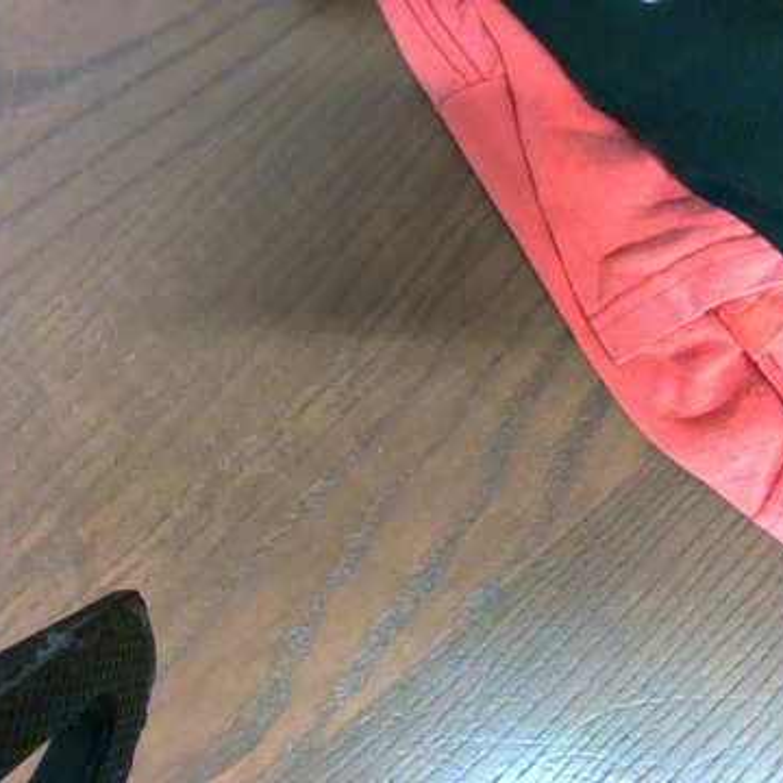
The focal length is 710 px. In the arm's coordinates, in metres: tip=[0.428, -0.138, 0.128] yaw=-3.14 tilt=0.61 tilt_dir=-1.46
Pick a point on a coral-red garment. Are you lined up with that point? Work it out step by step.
Coral-red garment: at (690, 312)
Going straight down, the gripper lands at: (525, 569)
Gap right in the image: about 0.050 m
Gap up in the image: about 0.078 m
Image right, in the arm's axes = (cos(yaw), sin(yaw)) = (cos(-3.14), sin(-3.14)) = (-1.000, -0.002)
Image up, in the arm's axes = (-sin(yaw), cos(yaw)) = (0.002, -1.000)
Move = gap right * image right + gap up * image up = 0.050 * (-1.000, -0.002) + 0.078 * (0.002, -1.000) = (-0.050, -0.078) m
Goal = tip + move = (0.428, -0.138) + (-0.050, -0.078) = (0.378, -0.216) m
Length of the move = sqrt((-0.050)^2 + (-0.078)^2) = 0.093 m
Lined up (within 0.02 m)? 0.093 >= 0.02, so no
